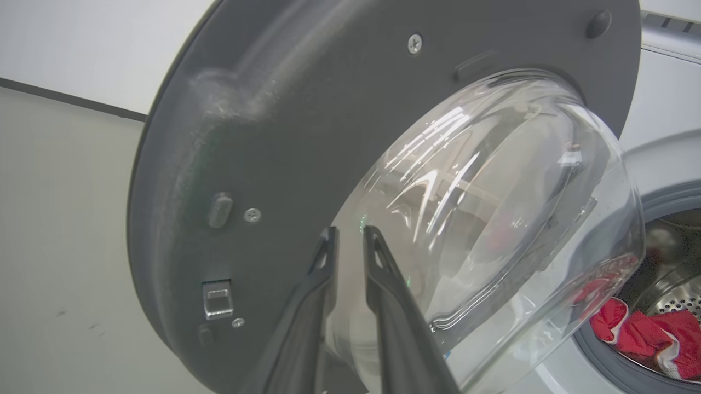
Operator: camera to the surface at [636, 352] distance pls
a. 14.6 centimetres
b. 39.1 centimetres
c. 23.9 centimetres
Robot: b. 39.1 centimetres
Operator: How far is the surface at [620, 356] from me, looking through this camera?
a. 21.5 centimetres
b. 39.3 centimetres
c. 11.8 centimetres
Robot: b. 39.3 centimetres
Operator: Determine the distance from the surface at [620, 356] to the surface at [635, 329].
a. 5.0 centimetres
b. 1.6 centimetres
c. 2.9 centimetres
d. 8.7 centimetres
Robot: a. 5.0 centimetres
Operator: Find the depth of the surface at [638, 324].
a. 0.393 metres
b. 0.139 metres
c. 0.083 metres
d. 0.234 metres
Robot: a. 0.393 metres
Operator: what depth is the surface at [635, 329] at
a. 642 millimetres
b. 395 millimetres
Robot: b. 395 millimetres
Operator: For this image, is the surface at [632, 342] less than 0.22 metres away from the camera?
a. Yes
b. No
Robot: b. No
